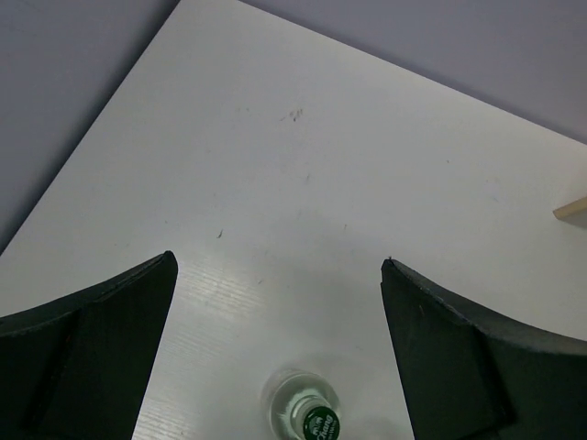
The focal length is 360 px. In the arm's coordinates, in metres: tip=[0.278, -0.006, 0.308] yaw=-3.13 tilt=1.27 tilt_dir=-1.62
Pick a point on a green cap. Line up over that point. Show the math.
Green cap: pixel (321, 422)
Going straight down, the gripper lands at: (240, 329)
Offset right in the picture: about 0.053 m
Offset up in the picture: about -0.077 m
Picture right, in the arm's axes = (cos(yaw), sin(yaw)) = (cos(-3.13), sin(-3.13)) = (-1.000, -0.012)
Picture up, in the arm's axes = (-sin(yaw), cos(yaw)) = (0.012, -1.000)
Move = offset right * picture right + offset up * picture up = 0.053 * (-1.000, -0.012) + (-0.077) * (0.012, -1.000) = (-0.054, 0.076) m
Goal = tip + move = (0.278, -0.006) + (-0.054, 0.076) = (0.224, 0.070) m
Distance to move = sqrt((-0.054)^2 + 0.076^2) = 0.093 m
Lined up already (within 0.02 m)? 0.093 >= 0.02, so no
